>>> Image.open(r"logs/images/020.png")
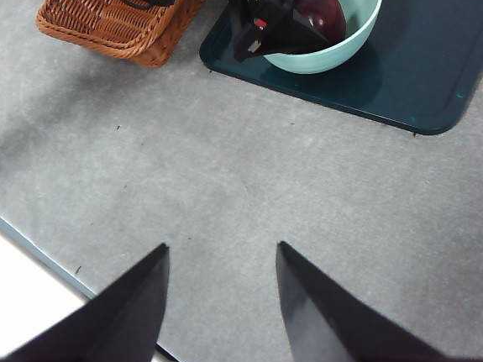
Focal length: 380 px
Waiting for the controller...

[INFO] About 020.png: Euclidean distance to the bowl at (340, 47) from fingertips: 24.2 centimetres
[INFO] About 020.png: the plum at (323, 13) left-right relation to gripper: right
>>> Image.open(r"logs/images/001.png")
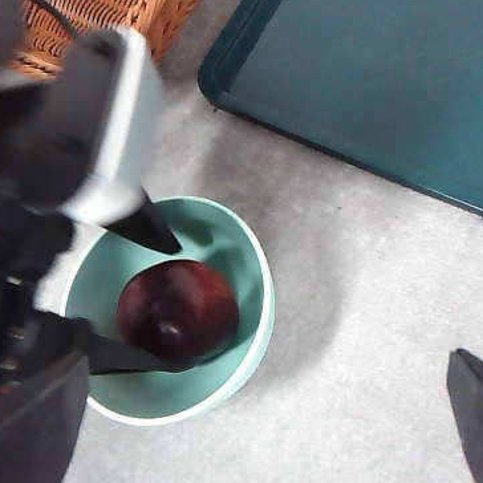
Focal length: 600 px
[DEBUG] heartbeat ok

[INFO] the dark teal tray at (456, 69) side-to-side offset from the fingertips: right 11.3 centimetres
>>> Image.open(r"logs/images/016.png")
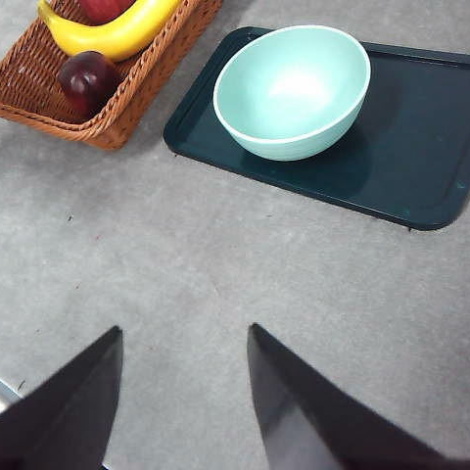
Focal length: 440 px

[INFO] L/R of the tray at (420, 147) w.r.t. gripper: right
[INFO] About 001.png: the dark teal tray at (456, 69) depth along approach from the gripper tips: 26.4 centimetres
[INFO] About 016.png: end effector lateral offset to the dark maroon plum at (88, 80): left 9.4 centimetres
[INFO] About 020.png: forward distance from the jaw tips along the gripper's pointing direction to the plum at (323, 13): 24.2 centimetres
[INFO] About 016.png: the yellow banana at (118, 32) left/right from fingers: left 6.8 centimetres
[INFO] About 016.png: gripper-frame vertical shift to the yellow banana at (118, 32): up 10.1 centimetres
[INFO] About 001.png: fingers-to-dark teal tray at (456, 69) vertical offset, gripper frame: up 3.0 centimetres
